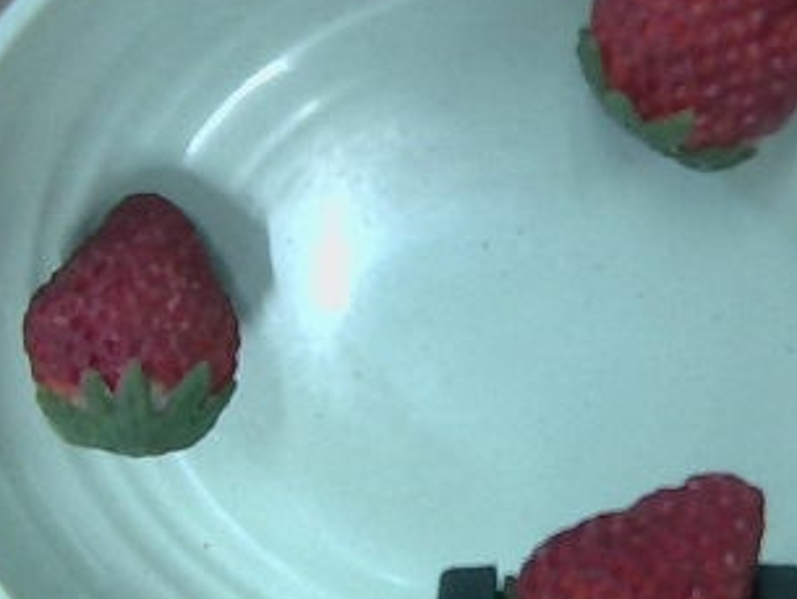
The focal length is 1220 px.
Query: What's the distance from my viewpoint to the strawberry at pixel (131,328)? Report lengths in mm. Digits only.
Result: 174
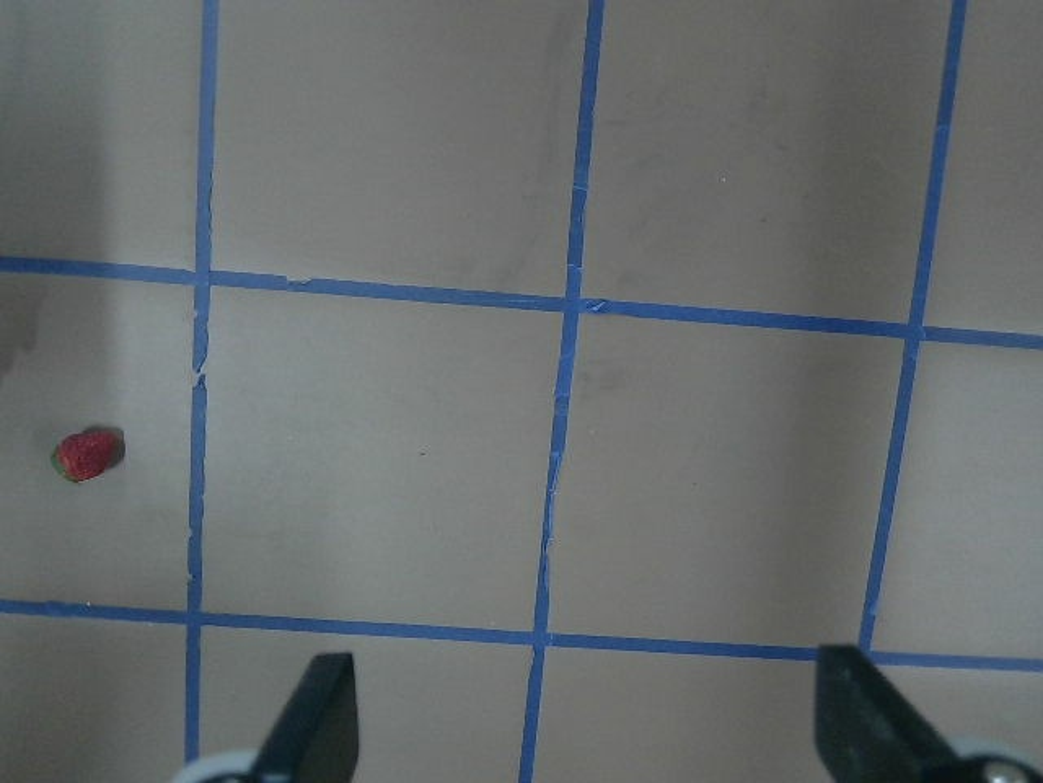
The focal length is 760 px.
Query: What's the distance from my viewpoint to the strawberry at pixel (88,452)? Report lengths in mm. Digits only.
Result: 485
